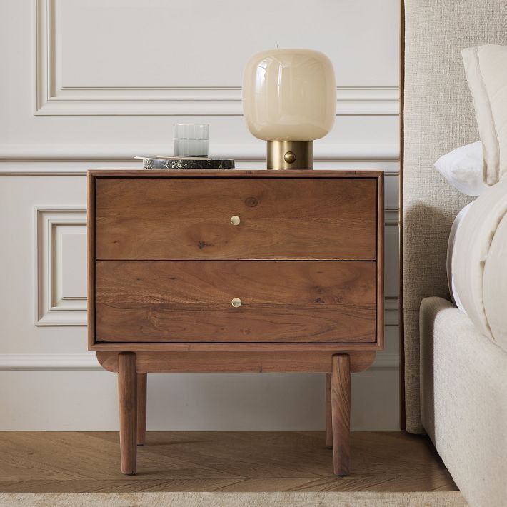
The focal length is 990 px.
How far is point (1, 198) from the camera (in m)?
2.291
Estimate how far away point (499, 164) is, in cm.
187.8
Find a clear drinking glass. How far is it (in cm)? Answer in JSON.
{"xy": [191, 139], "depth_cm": 200.6}
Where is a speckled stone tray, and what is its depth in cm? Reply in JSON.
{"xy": [187, 163], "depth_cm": 194.7}
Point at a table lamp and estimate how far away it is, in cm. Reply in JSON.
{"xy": [290, 103], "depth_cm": 193.1}
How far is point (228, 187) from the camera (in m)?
1.874
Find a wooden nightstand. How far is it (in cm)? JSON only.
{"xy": [236, 281], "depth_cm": 188.5}
